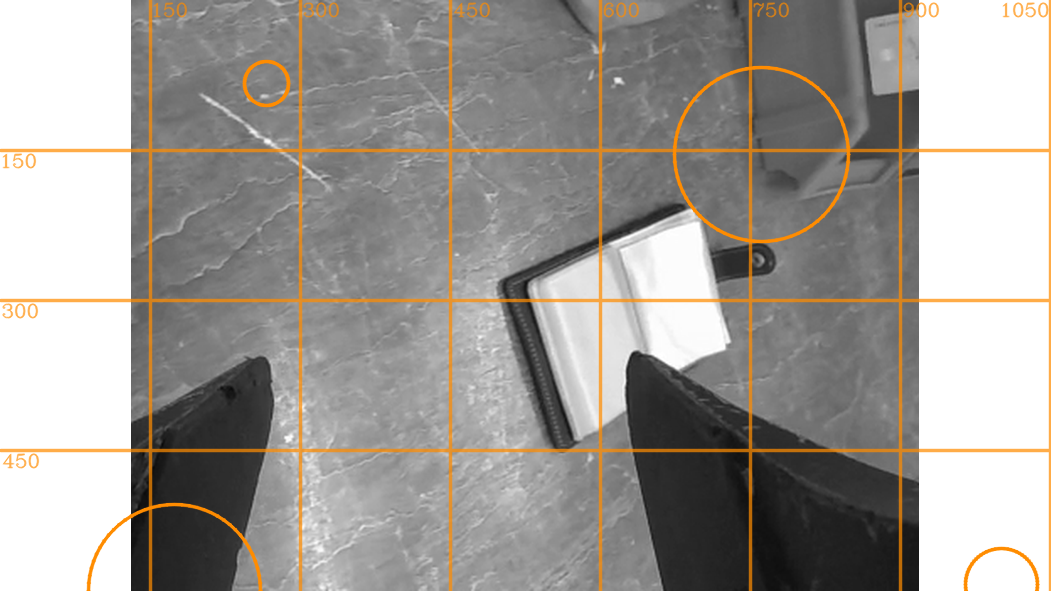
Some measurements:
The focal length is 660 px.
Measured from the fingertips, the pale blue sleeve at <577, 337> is 24 centimeters away.
